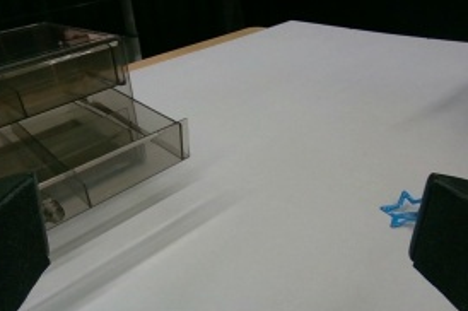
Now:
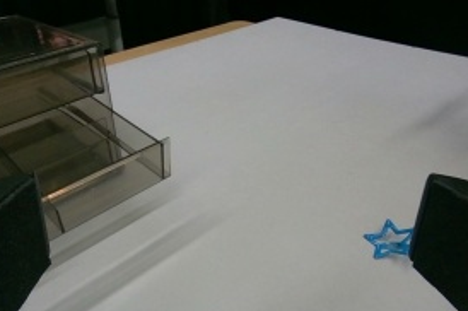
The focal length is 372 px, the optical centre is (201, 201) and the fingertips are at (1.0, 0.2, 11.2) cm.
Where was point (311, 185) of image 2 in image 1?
[327, 165]
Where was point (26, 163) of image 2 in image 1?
[55, 149]
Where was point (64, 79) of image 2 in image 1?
[88, 73]
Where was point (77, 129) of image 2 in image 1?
[99, 121]
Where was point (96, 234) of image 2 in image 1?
[121, 215]
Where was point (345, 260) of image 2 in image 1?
[362, 230]
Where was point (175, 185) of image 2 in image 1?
[195, 169]
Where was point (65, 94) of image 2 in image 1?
[89, 87]
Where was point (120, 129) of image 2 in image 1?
[140, 114]
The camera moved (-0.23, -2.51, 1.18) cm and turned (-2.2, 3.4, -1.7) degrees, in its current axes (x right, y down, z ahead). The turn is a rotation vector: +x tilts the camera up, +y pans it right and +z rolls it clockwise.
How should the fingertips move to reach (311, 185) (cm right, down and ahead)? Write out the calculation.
Match in image 1: (327, 165)
Lens distortion: small
Without the rotation = (327, 165) rotated by (2.2, -3.4, 1.7) degrees = (305, 155)
Shift in y = 155 - 185 = -30 px
Pixels from centre = 155 - 201 = -46 px
Depth = (focal length * move down - pixels from centre * move ahead) / shift = (372 * (-2.51) - (-46) * 1.18) / (-30) = (-933.72 - (-54.28)) / (-30) = -879.44 / (-30) = 29.3 cm
Right of the camera = (x - centre x) * depth / focal length = (311 - 201) * 29.3 / 372 = 8.7 cm
Down from the camera = (y - centre y) * depth / focal length = (185 - 201) * 29.3 / 372 = -1.3 cm
From the fingertips = (right, down, depth) - fingertips = (8.7, -1.3, 29.3) - (1.0, 0.2, 11.2) = (7.7, -1.5, 18.1) cm
Between the fingers? no
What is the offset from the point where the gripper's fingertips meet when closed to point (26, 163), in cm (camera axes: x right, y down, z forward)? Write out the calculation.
Match in image 1: (55, 149)
Lens distortion: small
Without the rotation = (55, 149) rotated by (2.2, -3.4, 1.7) degrees = (30, 128)
Shift in y = 128 - 163 = -35 px
Pixels from centre = 128 - 201 = -73 px
Depth = (focal length * move down - pixels from centre * move ahead) / shift = (372 * (-2.51) - (-73) * 1.18) / (-35) = (-933.72 - (-86.14)) / (-35) = -847.58 / (-35) = 24.2 cm
Right of the camera = (x - centre x) * depth / focal length = (26 - 201) * 24.2 / 372 = -11.4 cm
Down from the camera = (y - centre y) * depth / focal length = (163 - 201) * 24.2 / 372 = -2.5 cm
From the fingertips = (right, down, depth) - fingertips = (-11.4, -2.5, 24.2) - (1.0, 0.2, 11.2) = (-12.4, -2.7, 13.0) cm
Between the fingers? no
